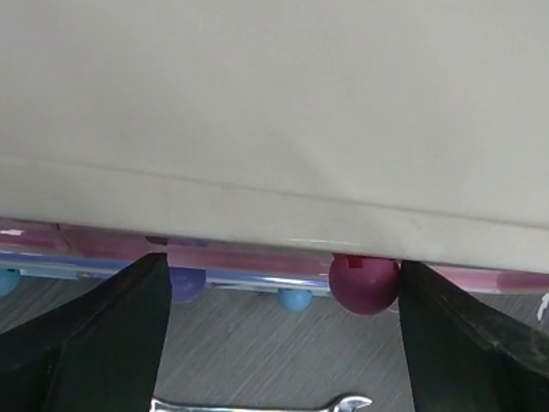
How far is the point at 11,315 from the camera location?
0.295m

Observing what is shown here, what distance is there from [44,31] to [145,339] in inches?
2.66

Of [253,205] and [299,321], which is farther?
[299,321]

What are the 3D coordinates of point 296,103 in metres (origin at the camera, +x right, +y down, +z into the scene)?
(0.005, -0.021, 0.110)

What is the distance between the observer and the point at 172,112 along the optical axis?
104mm

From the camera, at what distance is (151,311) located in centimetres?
12.8

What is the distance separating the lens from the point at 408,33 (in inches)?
4.67

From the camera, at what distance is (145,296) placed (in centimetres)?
12.3

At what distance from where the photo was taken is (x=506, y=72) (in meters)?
0.123

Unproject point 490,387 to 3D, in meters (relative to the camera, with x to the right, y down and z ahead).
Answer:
(0.032, 0.027, 0.080)

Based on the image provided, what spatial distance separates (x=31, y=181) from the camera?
0.316 ft

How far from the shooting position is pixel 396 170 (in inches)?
4.43

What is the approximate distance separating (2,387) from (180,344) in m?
0.264

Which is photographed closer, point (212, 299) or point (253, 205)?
point (253, 205)

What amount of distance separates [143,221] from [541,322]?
38.6cm

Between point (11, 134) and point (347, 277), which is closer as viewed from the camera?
point (11, 134)

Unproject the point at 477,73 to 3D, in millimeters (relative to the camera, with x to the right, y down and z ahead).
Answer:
(46, -30, 121)

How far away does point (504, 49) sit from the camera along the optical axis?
0.124 metres

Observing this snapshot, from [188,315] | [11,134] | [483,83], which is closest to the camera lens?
[11,134]

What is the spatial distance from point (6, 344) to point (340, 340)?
0.935ft

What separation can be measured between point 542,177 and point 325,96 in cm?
5.4

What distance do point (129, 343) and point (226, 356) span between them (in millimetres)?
224

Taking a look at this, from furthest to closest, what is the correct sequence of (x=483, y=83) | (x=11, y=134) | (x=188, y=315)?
1. (x=188, y=315)
2. (x=483, y=83)
3. (x=11, y=134)
